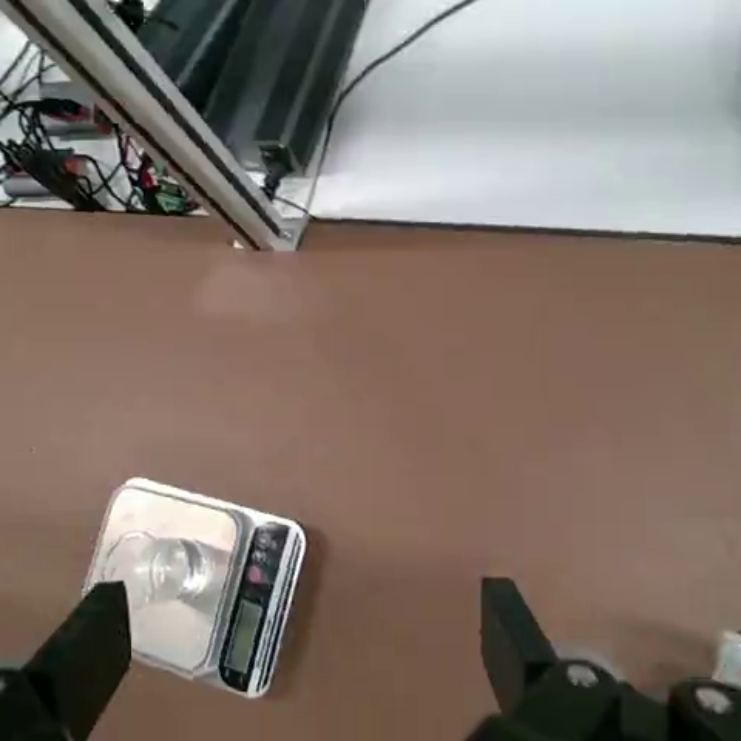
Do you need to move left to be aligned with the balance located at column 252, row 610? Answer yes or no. yes
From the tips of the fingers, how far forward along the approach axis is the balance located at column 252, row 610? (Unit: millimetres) 334
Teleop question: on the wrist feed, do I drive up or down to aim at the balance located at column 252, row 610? down
